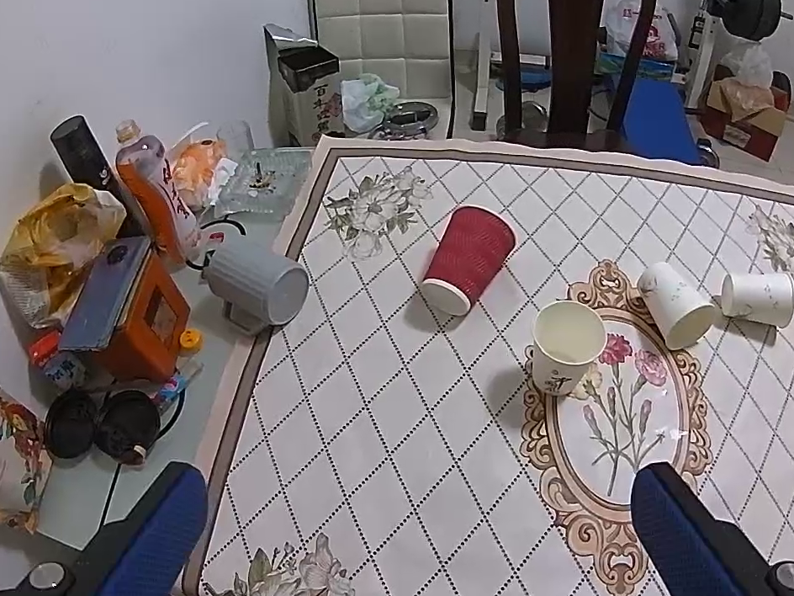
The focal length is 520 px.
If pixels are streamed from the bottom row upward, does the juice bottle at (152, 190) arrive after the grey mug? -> yes
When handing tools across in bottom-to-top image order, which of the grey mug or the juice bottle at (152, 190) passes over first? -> the grey mug
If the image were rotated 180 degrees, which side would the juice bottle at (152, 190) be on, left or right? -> right
